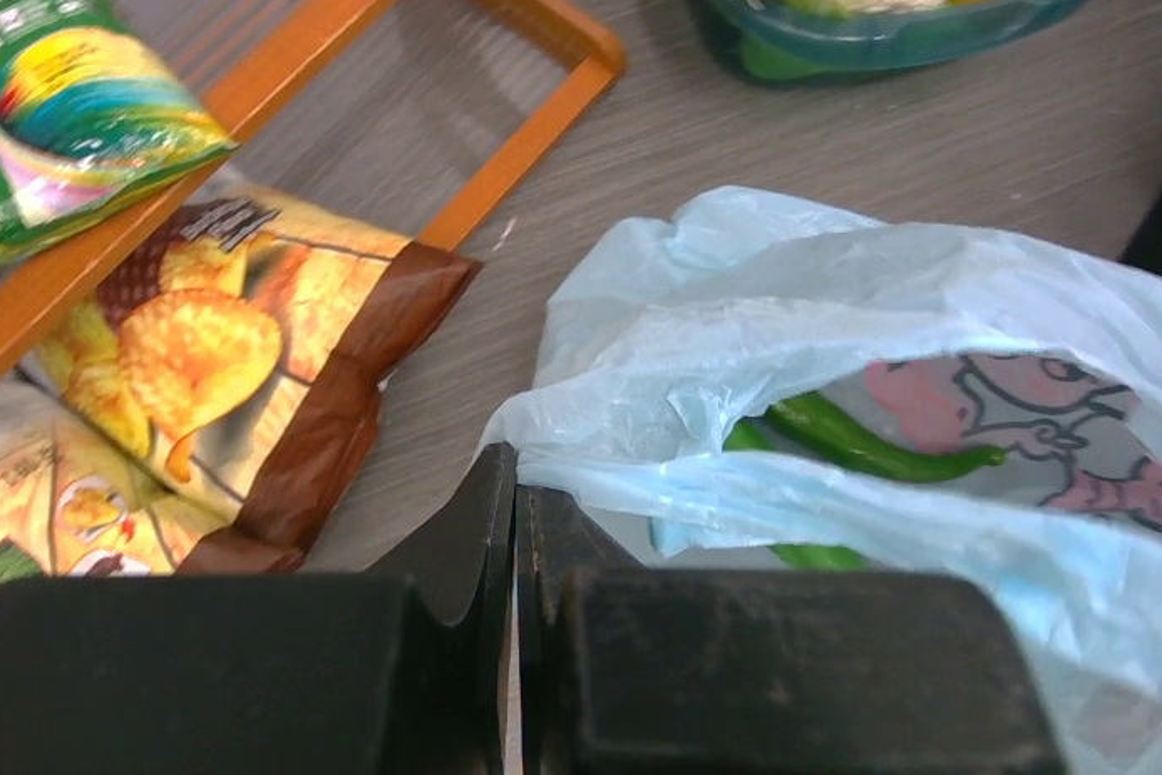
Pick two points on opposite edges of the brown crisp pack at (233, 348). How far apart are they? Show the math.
Real span ≈ 14.0 cm
Opposite edges: (158, 474), (317, 208)
Span in pixels = √((317 - 158)² + (474 - 208)²) = 310 px
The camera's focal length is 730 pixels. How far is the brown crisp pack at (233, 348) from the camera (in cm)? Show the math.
Distance = focal length × real span / span in pixels = 730 × 14.0 / 310 = 33.0 cm
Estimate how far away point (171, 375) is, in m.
0.31
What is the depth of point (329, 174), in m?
0.42
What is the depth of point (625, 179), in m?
0.43
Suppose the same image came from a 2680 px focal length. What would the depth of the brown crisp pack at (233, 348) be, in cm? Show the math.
Distance = focal length × real span / span in pixels = 2680 × 14.0 / 310 = 121.0 cm
